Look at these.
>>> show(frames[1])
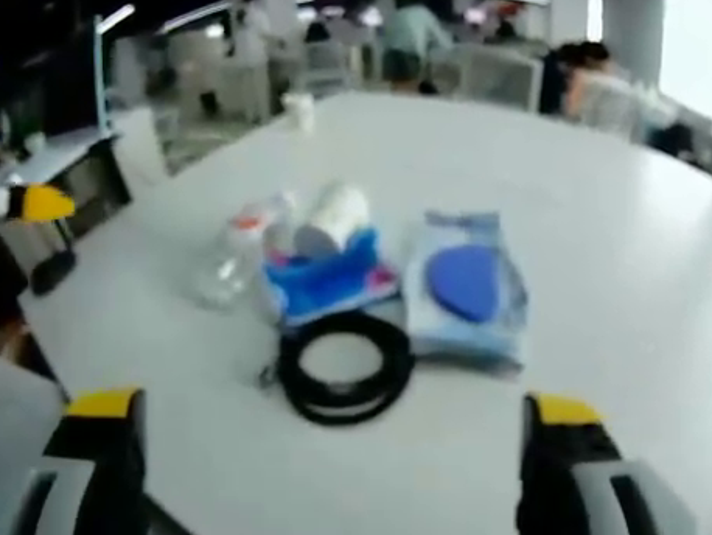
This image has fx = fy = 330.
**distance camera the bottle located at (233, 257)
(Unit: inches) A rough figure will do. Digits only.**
13

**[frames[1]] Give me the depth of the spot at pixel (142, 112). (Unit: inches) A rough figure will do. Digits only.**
59

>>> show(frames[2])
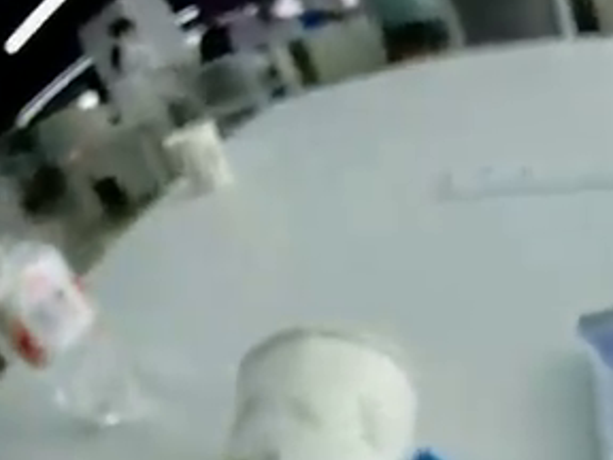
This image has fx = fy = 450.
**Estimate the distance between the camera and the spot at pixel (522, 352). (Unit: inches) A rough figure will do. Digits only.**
7

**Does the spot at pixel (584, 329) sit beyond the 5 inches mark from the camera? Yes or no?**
Yes

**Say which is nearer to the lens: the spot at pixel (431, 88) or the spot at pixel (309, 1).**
spot at pixel (431, 88)

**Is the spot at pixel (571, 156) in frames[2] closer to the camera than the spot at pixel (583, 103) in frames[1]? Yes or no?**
Yes

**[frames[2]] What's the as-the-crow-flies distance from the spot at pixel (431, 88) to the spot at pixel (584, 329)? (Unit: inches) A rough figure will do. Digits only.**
21

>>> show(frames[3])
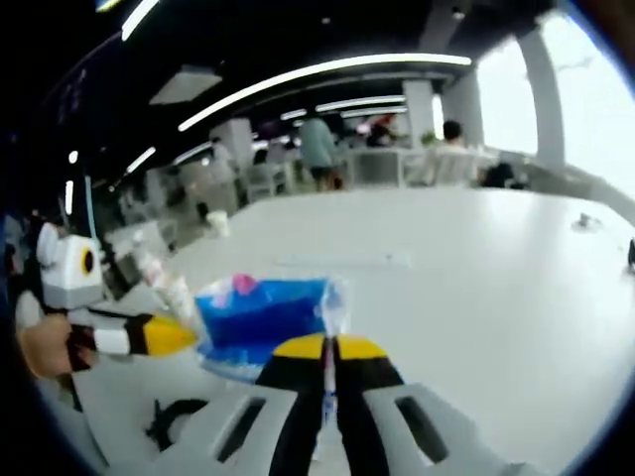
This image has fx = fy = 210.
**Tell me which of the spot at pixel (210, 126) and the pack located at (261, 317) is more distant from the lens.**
spot at pixel (210, 126)

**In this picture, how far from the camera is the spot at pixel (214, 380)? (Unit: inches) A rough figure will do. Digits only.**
8

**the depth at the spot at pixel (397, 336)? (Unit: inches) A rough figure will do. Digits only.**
10

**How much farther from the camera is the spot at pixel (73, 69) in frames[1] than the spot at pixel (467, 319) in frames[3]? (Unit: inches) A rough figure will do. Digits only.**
6

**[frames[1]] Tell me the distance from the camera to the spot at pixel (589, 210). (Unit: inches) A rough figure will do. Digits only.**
17

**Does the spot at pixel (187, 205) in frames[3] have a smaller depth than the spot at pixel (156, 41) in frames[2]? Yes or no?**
Yes

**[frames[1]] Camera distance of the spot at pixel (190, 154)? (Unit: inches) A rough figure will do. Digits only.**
112

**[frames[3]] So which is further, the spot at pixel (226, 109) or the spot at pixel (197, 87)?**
spot at pixel (226, 109)

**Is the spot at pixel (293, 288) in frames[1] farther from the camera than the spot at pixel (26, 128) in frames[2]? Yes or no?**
No

